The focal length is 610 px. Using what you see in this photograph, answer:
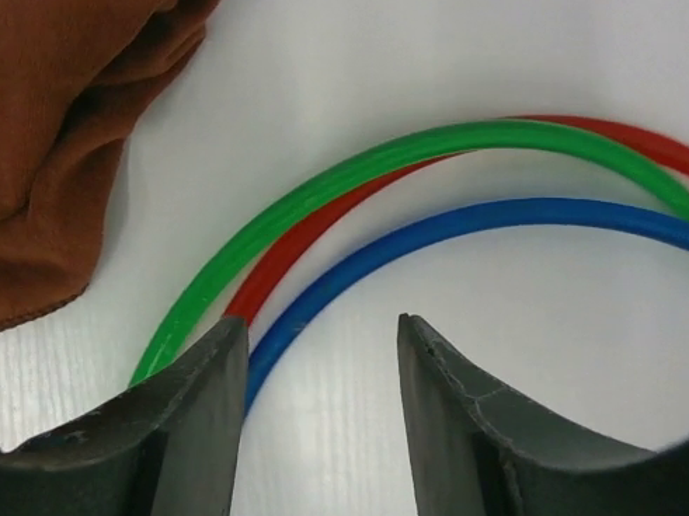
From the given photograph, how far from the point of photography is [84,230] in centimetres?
23.5

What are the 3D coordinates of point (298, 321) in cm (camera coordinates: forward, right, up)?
(25.9, -2.0, -2.7)

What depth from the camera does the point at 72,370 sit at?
25.1cm

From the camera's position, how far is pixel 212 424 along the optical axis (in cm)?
9.8

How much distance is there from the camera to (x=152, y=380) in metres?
0.10

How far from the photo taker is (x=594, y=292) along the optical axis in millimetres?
290

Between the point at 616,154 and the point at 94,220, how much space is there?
0.23 metres

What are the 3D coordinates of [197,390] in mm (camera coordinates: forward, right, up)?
(95, -23, -21)

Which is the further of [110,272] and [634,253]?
[634,253]

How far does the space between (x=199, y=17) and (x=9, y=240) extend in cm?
11.4

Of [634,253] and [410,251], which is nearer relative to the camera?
[410,251]

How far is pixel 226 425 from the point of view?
10.4 cm

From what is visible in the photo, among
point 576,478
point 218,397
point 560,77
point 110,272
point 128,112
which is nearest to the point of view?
point 576,478

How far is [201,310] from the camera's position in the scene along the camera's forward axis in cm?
25.0

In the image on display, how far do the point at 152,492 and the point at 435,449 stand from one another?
4.1cm

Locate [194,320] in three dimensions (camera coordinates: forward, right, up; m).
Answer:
(0.249, -0.062, -0.026)

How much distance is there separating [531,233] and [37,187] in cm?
21.1

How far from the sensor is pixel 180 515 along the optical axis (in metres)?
0.07

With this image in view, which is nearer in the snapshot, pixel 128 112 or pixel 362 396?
pixel 128 112

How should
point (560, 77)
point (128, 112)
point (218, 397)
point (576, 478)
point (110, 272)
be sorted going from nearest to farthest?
1. point (576, 478)
2. point (218, 397)
3. point (128, 112)
4. point (110, 272)
5. point (560, 77)

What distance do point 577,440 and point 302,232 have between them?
18.9 cm

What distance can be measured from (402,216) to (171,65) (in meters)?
0.12

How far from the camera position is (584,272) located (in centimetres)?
28.9
